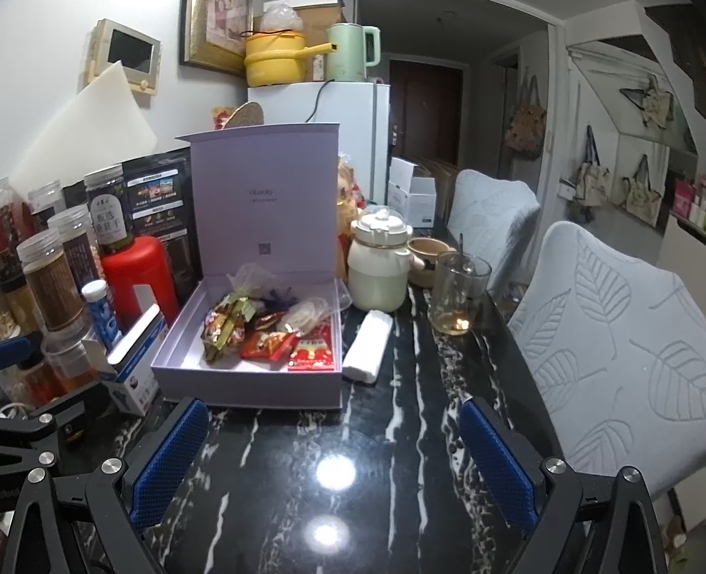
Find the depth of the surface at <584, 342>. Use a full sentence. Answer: From the viewpoint of this photo, the surface at <584, 342> is 355 mm away.
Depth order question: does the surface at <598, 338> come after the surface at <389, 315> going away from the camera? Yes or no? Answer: No.
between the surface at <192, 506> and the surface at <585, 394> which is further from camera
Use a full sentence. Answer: Between the surface at <192, 506> and the surface at <585, 394>, the one lying at greater depth is the surface at <585, 394>.
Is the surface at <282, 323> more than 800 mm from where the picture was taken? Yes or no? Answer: No.
